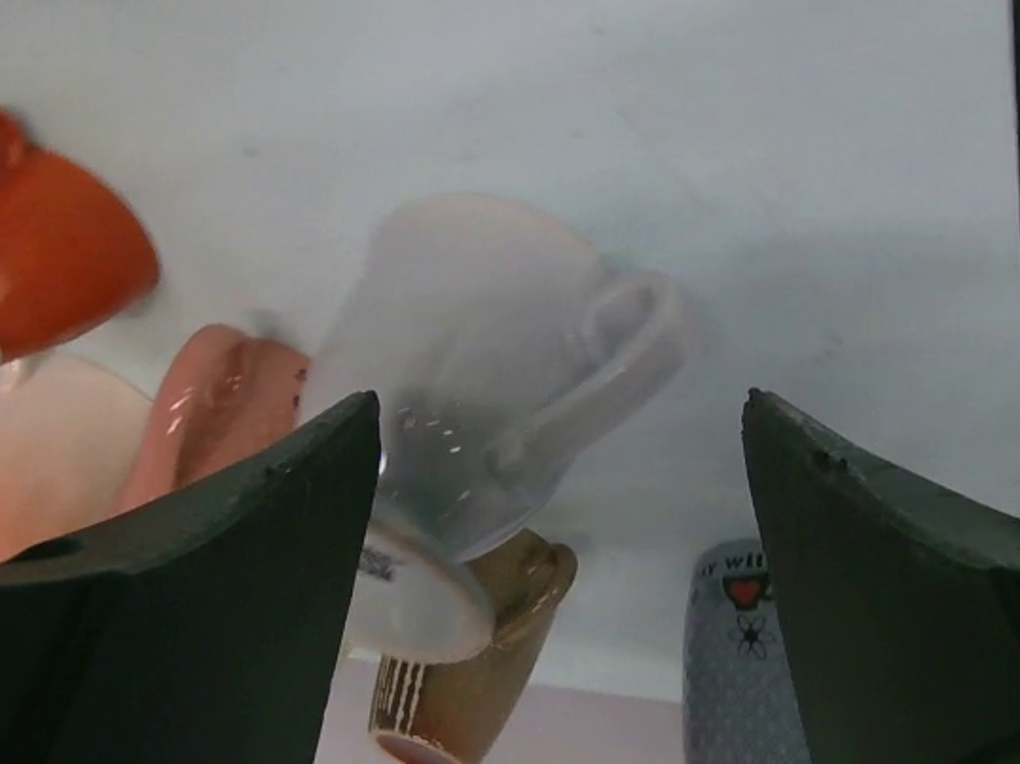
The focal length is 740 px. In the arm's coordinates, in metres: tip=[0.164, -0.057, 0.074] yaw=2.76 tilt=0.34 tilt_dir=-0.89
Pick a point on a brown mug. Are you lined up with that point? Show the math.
Brown mug: at (437, 715)
Going straight down, the gripper lands at: (636, 227)
Error right in the image ≈ -0.047 m
Error up in the image ≈ -0.172 m
Image right, in the arm's axes = (cos(yaw), sin(yaw)) = (cos(2.76), sin(2.76)) = (-0.928, 0.372)
Image up, in the arm's axes = (-sin(yaw), cos(yaw)) = (-0.372, -0.928)
Move = error right × image right + error up × image up = -0.047 × (-0.928, 0.372) + (-0.172) × (-0.372, -0.928) = (0.108, 0.142) m
Target = tip + move = (0.164, -0.057) + (0.108, 0.142) = (0.272, 0.085) m
Length of the move = √(0.108² + 0.142²) = 0.178 m
Lined up (within 0.02 m)? 0.178 ≥ 0.02, so no
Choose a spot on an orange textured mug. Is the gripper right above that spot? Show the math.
Orange textured mug: at (57, 256)
Going straight down, the gripper lands at: (636, 227)
Error right in the image ≈ -0.177 m
Error up in the image ≈ -0.025 m
Image right, in the arm's axes = (cos(yaw), sin(yaw)) = (cos(2.76), sin(2.76)) = (-0.928, 0.372)
Image up, in the arm's axes = (-sin(yaw), cos(yaw)) = (-0.372, -0.928)
Move = error right × image right + error up × image up = -0.177 × (-0.928, 0.372) + (-0.025) × (-0.372, -0.928) = (0.174, -0.043) m
Target = tip + move = (0.164, -0.057) + (0.174, -0.043) = (0.338, -0.100) m
Length of the move = √(0.174² + (-0.043)²) = 0.179 m
Lined up (within 0.02 m)? 0.179 ≥ 0.02, so no
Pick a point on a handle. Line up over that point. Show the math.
Handle: at (10, 146)
Going straight down, the gripper lands at: (636, 227)
Error right in the image ≈ -0.198 m
Error up in the image ≈ 0.001 m
Image right, in the arm's axes = (cos(yaw), sin(yaw)) = (cos(2.76), sin(2.76)) = (-0.928, 0.372)
Image up, in the arm's axes = (-sin(yaw), cos(yaw)) = (-0.372, -0.928)
Move = error right × image right + error up × image up = -0.198 × (-0.928, 0.372) + 0.001 × (-0.372, -0.928) = (0.183, -0.075) m
Target = tip + move = (0.164, -0.057) + (0.183, -0.075) = (0.347, -0.132) m
Length of the move = √(0.183² + (-0.075)²) = 0.198 m
Lined up before the move (within 0.02 m)? 0.198 ≥ 0.02, so no
